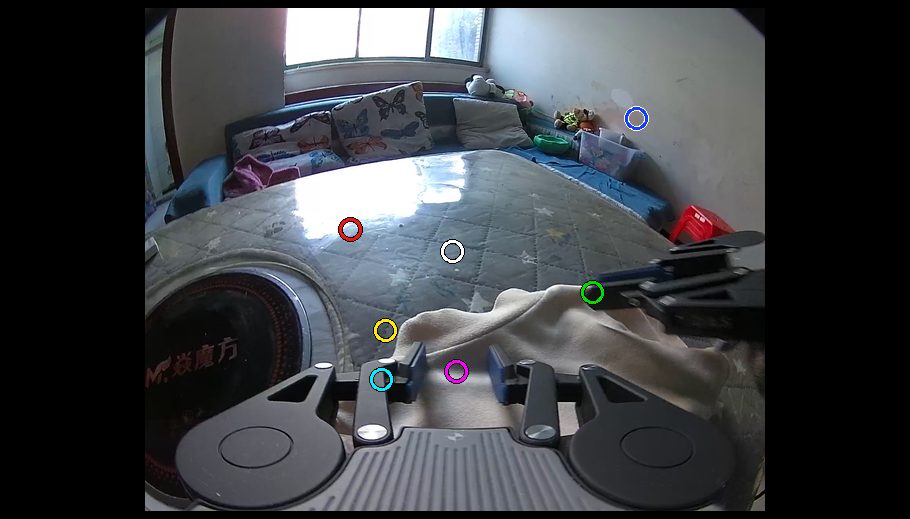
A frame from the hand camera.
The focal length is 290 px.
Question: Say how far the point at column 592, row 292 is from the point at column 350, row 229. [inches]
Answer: 10.0

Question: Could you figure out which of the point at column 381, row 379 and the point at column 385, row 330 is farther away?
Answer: point at column 385, row 330

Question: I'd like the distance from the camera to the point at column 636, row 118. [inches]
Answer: 60.8

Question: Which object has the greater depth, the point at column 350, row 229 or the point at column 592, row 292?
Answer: point at column 350, row 229

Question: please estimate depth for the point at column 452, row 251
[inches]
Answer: 11.4

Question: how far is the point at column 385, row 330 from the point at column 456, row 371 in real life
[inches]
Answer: 2.7

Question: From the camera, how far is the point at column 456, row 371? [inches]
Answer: 6.3

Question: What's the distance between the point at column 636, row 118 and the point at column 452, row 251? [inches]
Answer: 84.7

